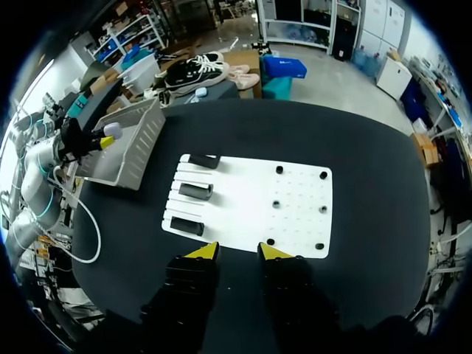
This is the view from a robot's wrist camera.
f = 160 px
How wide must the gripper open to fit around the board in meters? approx. 0.161 m
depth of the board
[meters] approx. 0.255 m
